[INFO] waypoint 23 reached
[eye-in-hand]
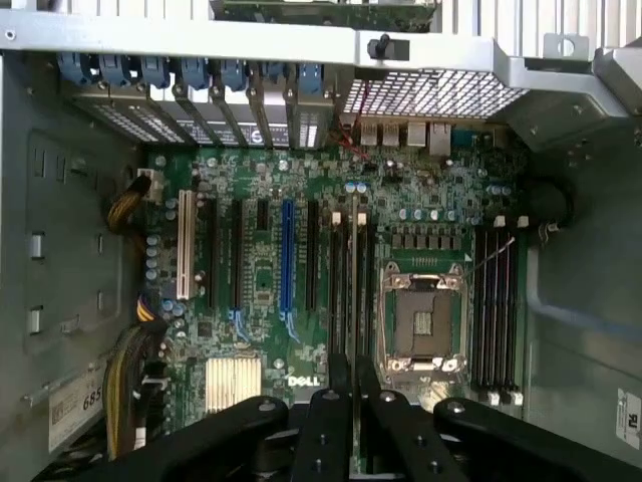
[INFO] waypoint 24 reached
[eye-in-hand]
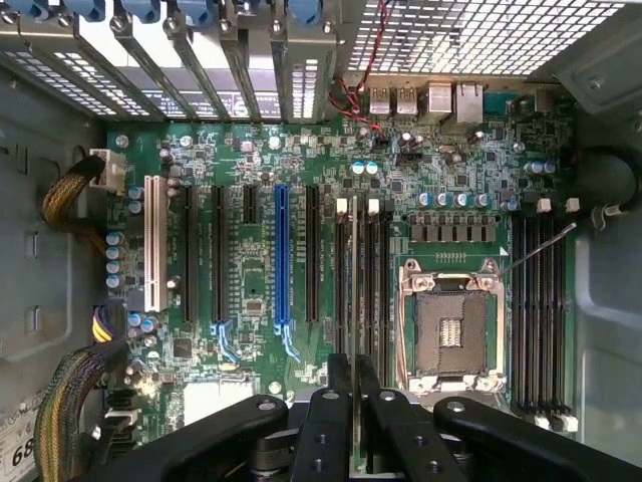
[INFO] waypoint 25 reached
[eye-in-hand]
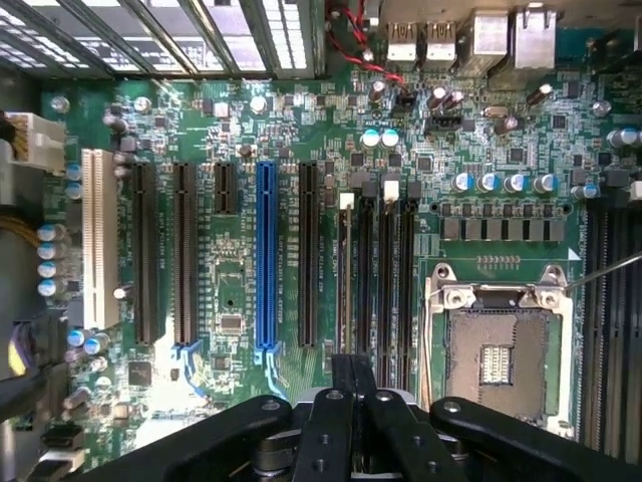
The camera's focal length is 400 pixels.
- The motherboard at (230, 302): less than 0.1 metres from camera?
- No.
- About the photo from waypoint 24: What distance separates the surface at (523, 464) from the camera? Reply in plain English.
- That's 0.08 metres.
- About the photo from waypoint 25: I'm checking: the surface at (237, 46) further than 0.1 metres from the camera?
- Yes.
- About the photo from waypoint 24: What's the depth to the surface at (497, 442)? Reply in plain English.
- Around 0.09 metres.
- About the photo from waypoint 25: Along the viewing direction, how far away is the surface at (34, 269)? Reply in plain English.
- 0.20 metres or so.
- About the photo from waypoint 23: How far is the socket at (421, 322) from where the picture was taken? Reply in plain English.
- Close to 0.33 metres.
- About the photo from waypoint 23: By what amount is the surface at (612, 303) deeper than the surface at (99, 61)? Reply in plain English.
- 0.05 metres.
